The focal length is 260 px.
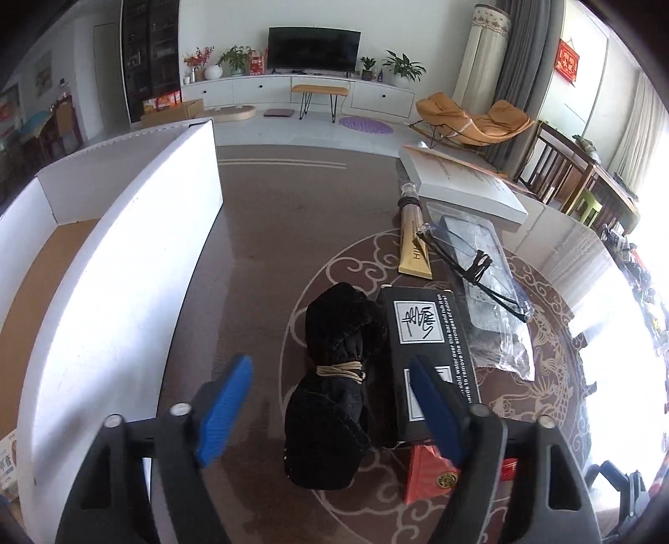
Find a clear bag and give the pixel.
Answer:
(489,293)

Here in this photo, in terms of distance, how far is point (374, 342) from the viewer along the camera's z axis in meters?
0.14

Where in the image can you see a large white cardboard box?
[105, 293]

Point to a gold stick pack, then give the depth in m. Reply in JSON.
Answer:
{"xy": [414, 251], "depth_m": 0.234}

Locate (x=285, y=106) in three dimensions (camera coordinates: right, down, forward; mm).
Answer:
(-426, -1837, 2080)

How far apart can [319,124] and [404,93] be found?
3.248ft

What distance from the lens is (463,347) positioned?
0.489 feet

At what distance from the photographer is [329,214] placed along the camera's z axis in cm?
26.7

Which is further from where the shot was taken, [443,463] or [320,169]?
[320,169]

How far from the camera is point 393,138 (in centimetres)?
184.3

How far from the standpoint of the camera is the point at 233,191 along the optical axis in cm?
28.1

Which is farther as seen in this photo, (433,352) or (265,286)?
(265,286)

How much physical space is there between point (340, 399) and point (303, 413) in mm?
19

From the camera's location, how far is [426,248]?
24.3cm

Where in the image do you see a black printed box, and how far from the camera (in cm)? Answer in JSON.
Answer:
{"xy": [427, 331], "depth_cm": 15.3}

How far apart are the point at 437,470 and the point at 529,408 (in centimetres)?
11.9

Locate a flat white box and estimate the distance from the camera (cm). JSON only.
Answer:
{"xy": [460, 184], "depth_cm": 31.4}

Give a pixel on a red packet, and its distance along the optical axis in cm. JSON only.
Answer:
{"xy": [431, 477], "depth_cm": 11.2}

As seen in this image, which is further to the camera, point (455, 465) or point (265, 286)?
point (265, 286)

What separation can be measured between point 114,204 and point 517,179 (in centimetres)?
270.7

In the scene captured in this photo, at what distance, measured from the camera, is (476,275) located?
0.20 m

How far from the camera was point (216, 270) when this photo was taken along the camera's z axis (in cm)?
20.8

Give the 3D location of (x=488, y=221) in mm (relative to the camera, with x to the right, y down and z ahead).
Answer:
(219, -93, 294)
